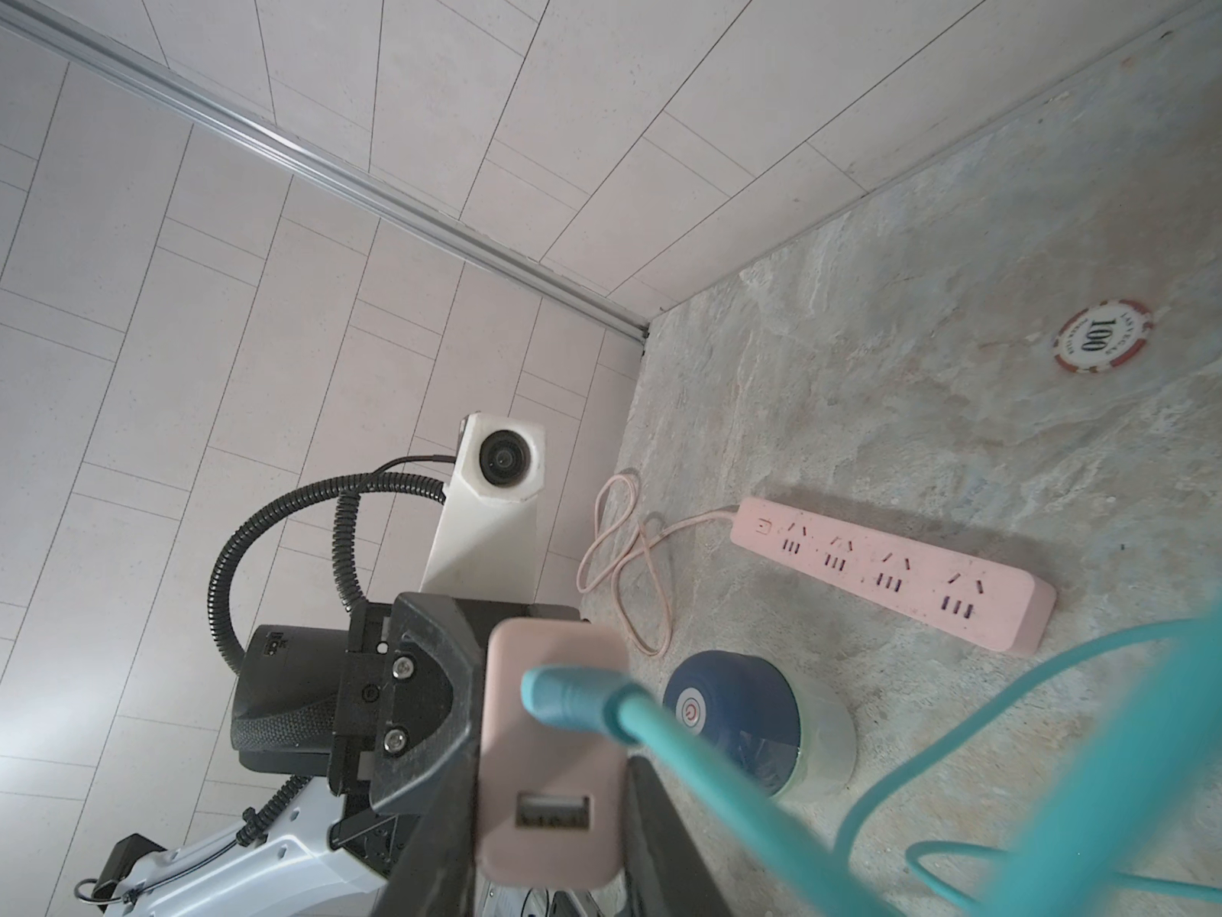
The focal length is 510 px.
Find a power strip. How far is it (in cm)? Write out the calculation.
Pixel: (893, 570)
Edges: (732, 518), (1047, 623)
Size in the image = √((1047 − 732)² + (623 − 518)²) = 332 px
Actual size ≈ 23.7 cm
Distance from the camera = focal length × actual size ÷ size in the image = 510 × 23.7 ÷ 332 = 36.4 cm
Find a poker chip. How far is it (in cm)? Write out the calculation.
Pixel: (1101, 335)
Edges: (1091, 307), (1115, 367)
Size in the image = √((1115 − 1091)² + (367 − 307)²) = 65 px
Actual size ≈ 3.8 cm
Distance from the camera = focal length × actual size ÷ size in the image = 510 × 3.8 ÷ 65 = 29.8 cm
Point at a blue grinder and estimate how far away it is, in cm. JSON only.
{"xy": [708, 714], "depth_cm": 33.7}
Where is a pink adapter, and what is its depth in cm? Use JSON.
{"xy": [541, 756], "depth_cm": 8.5}
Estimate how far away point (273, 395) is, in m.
0.697
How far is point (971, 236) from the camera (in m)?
0.384
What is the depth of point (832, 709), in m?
0.352
